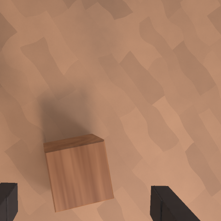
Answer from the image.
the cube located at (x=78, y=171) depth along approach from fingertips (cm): 3.8
